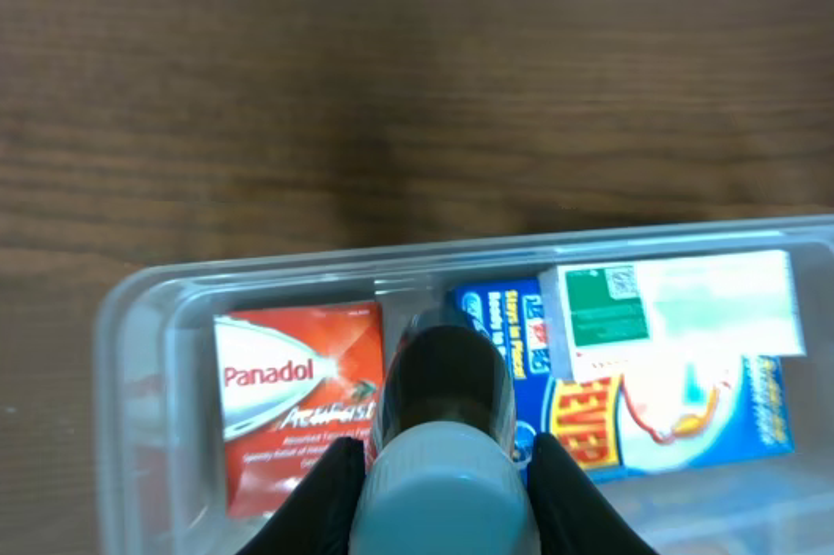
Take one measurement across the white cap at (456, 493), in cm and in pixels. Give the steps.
Actual size ≈ 2.4 cm
Endpoints: (362, 493), (526, 493)
Size in the image = 526 - 362 = 164 px
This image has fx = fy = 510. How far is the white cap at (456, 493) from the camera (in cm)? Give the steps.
Depth = focal length * actual size / size in the image = 510 * 2.4 / 164 = 7.5 cm
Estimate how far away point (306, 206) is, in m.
0.261
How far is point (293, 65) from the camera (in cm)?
26.4
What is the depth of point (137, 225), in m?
0.245
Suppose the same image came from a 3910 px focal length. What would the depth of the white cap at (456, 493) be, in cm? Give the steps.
Depth = focal length * actual size / size in the image = 3910 * 2.4 / 164 = 57.2 cm
